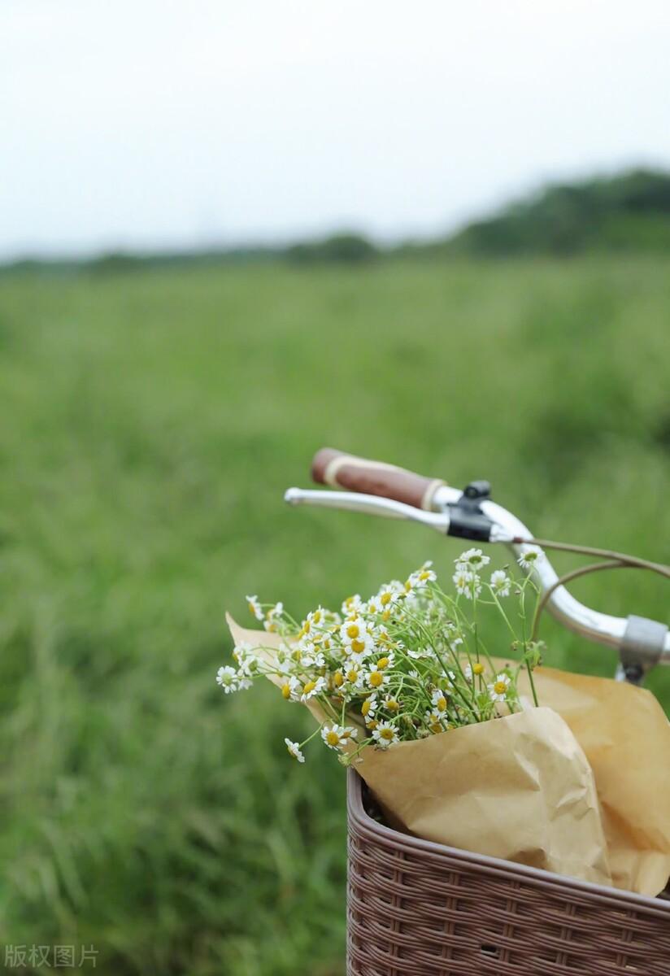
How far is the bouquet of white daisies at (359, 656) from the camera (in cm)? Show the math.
Edge pixels: (217, 685), (526, 619)
Real span: about 24.2 cm
Span in the image = sqrt((526 - 217)^2 + (685 - 619)^2) = 316 px
Focal length: about 1030 px
Depth = focal length * real span / span in the image = 1030 * 24.2 / 316 = 78.9 cm
